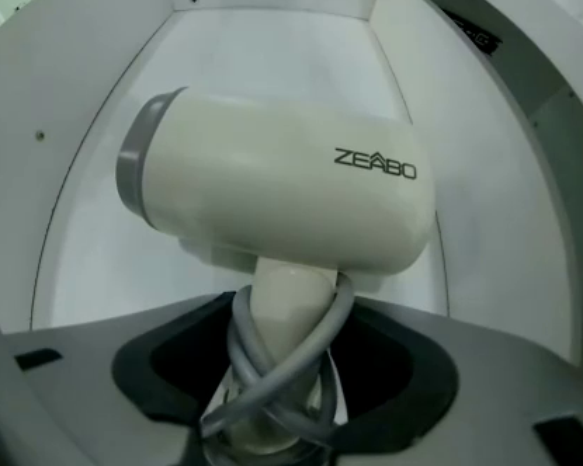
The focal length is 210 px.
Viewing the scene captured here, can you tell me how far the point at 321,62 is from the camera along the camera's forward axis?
16.3cm

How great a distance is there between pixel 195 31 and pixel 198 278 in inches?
10.55

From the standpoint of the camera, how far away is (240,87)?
14.8cm

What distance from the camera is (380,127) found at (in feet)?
0.27

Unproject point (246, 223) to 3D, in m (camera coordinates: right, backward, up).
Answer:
(-0.018, -0.082, 0.003)

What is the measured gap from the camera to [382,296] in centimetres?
12.8

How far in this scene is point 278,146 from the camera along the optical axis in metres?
0.07

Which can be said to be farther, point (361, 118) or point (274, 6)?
point (274, 6)

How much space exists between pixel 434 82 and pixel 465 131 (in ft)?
0.17

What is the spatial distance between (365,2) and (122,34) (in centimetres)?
29.7

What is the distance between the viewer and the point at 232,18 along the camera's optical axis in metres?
0.17

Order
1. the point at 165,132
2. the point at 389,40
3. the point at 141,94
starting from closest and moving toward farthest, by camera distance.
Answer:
the point at 165,132
the point at 141,94
the point at 389,40

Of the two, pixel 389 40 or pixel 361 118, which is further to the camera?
pixel 389 40

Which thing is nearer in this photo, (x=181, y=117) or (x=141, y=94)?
(x=181, y=117)

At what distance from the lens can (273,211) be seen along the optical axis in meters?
0.08

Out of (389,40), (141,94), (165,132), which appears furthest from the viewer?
(389,40)

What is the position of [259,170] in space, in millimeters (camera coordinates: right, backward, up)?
(-12, -73, 22)

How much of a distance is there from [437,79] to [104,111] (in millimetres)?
285

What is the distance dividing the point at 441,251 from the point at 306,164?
0.403ft

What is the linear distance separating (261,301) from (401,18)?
26.6 cm

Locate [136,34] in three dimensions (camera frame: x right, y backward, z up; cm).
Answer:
(-17.3, -13.3, 21.1)

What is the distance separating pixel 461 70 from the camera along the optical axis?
0.09 m

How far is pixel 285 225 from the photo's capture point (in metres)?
0.08
